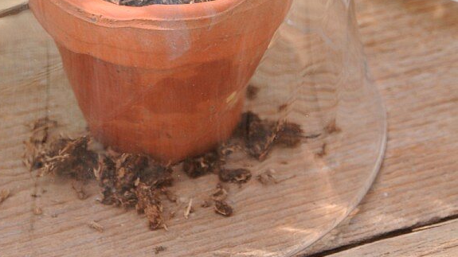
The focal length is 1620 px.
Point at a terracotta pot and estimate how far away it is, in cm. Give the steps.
Location: (163, 52)
Edge pixels: (63, 63), (271, 39)
Size in pixels = √((271 − 63)² + (63 − 39)²) = 209 px
True size ≈ 5.5 cm
Distance from the camera = focal length × true size / size in pixels = 1620 × 5.5 / 209 = 42.6 cm
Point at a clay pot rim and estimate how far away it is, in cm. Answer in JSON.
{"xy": [150, 9], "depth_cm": 41.0}
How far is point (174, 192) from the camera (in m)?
0.444
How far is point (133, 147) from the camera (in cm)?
44.3
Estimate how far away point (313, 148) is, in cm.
46.2
